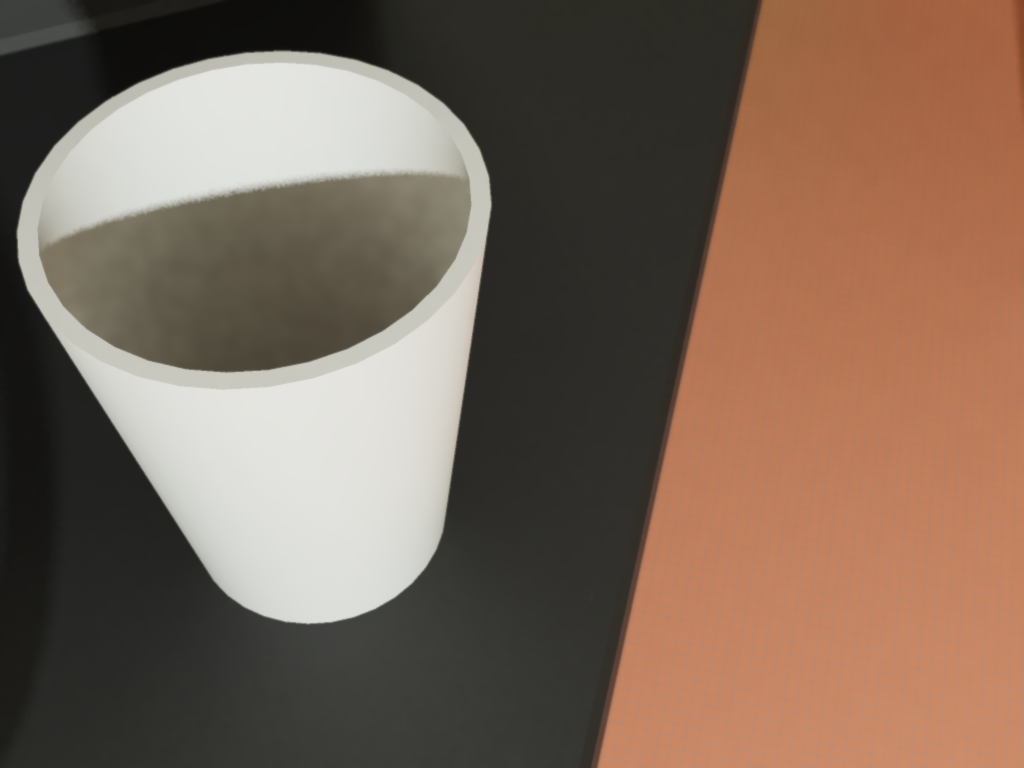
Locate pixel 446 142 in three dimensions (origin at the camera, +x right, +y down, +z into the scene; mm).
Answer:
(-11, -39, 230)

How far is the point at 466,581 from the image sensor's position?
27.9 cm

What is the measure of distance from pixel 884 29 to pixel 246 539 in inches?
51.26

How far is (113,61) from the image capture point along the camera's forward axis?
1.229ft

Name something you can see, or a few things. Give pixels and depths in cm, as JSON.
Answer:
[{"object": "cup", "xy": [270, 273], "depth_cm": 27.1}]

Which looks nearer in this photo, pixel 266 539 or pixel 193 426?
pixel 193 426

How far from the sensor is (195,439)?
212 mm

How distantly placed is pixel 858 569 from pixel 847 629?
0.167 feet

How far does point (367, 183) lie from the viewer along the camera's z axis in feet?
0.830

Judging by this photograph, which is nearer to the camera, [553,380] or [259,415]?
[259,415]

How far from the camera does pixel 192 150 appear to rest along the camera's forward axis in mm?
247

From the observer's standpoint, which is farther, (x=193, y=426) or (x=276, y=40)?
(x=276, y=40)

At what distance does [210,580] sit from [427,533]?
0.150ft

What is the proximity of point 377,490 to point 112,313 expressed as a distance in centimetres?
5.5

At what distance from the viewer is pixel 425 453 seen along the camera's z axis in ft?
0.784

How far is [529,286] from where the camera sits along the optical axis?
325 millimetres

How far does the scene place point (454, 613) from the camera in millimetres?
274

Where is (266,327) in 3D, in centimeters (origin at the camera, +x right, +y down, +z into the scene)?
(-4.8, -1.1, 28.0)
